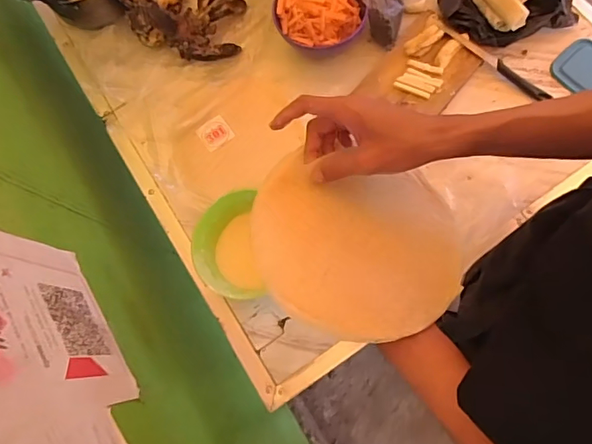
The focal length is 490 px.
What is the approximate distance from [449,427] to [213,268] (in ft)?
1.297

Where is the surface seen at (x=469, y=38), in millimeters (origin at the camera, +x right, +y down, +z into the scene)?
(284, -300, 757)

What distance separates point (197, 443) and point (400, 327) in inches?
15.64

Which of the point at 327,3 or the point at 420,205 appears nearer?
the point at 420,205

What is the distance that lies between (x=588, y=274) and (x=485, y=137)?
0.148 m

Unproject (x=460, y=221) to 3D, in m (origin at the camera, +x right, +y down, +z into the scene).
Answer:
(0.242, -0.002, 0.698)

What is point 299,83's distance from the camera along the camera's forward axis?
0.813 metres

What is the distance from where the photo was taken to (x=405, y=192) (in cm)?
51.5

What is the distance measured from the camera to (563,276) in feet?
1.159

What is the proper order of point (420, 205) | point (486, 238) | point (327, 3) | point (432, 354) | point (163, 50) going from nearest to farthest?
1. point (432, 354)
2. point (420, 205)
3. point (486, 238)
4. point (327, 3)
5. point (163, 50)

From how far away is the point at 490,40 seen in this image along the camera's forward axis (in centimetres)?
75.0

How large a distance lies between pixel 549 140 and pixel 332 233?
0.219 meters

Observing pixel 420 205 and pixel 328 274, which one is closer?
pixel 328 274

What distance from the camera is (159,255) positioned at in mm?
1006

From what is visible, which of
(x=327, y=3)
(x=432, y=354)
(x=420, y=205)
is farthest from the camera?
(x=327, y=3)

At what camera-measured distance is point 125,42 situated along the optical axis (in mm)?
834

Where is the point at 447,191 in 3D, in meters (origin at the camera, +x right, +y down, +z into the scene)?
(0.227, -0.046, 0.707)

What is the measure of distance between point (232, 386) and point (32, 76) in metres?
0.756

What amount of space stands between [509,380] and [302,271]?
0.194 metres

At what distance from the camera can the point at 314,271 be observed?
1.500 ft

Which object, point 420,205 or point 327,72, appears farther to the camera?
point 327,72

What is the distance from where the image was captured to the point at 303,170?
0.497 meters

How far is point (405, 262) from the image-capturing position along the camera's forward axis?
0.479 metres
